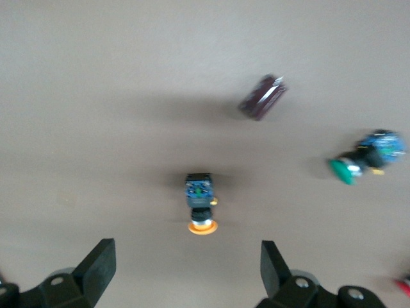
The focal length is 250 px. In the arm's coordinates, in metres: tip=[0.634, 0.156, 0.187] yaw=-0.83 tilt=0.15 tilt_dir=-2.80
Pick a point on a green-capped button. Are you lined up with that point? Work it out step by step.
Green-capped button: pixel (365, 157)
Spot straight below the gripper: (205, 164)
Error right in the picture ≈ 0.201 m
Error up in the picture ≈ 0.020 m
Picture right, in the arm's axes = (cos(yaw), sin(yaw)) = (cos(-0.83), sin(-0.83)) = (0.675, -0.738)
Picture up, in the arm's axes = (-sin(yaw), cos(yaw)) = (0.738, 0.675)
Move = error right × picture right + error up × picture up = 0.201 × (0.675, -0.738) + 0.020 × (0.738, 0.675) = (0.150, -0.135) m
New position = tip + move = (0.634, 0.156) + (0.150, -0.135) = (0.784, 0.021) m
Length of the move = √(0.150² + (-0.135)²) = 0.202 m
Lined up (within 0.02 m)? 0.202 ≥ 0.02, so no
